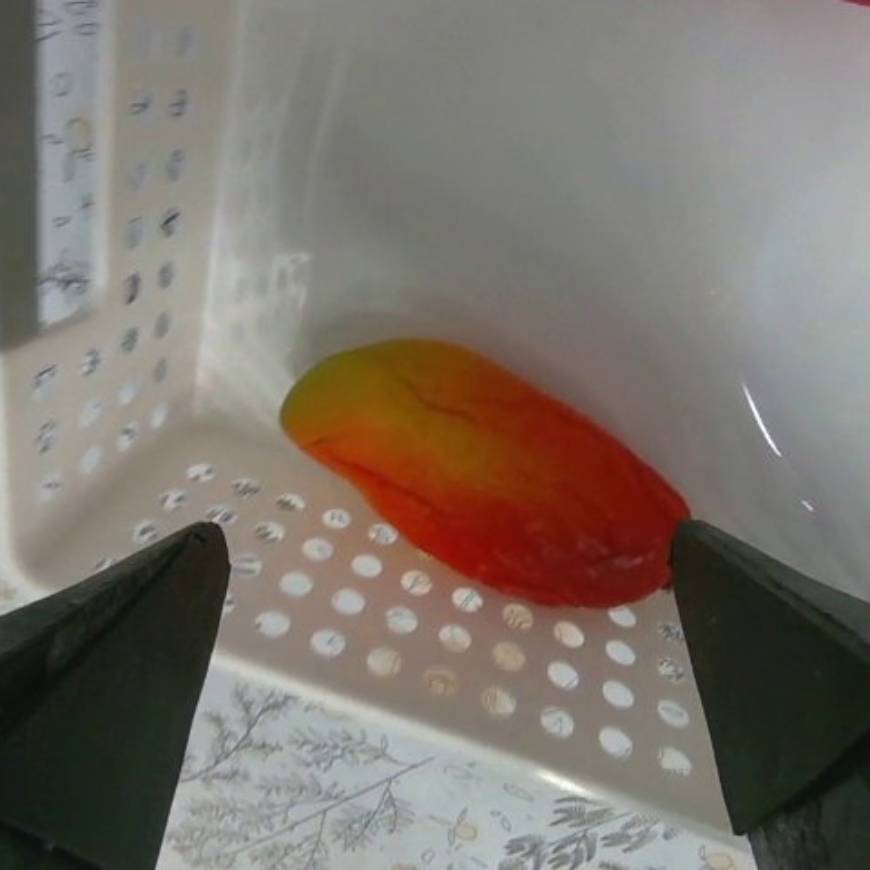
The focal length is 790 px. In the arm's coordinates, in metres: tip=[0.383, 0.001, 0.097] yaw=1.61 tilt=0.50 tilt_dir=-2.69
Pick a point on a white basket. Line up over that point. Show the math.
White basket: at (707, 200)
Spot straight below the gripper: (491, 440)
Gap right in the image ~ 0.047 m
Gap up in the image ~ 0.053 m
Image right, in the arm's axes = (cos(yaw), sin(yaw)) = (cos(1.61), sin(1.61)) = (-0.039, 0.999)
Image up, in the arm's axes = (-sin(yaw), cos(yaw)) = (-0.999, -0.039)
Move = gap right * image right + gap up * image up = 0.047 * (-0.039, 0.999) + 0.053 * (-0.999, -0.039) = (-0.055, 0.045) m
New position = tip + move = (0.383, 0.001) + (-0.055, 0.045) = (0.328, 0.046) m
Distance to move = sqrt((-0.055)**2 + 0.045**2) = 0.071 m
Already lined up (within 0.02 m)? 0.071 >= 0.02, so no
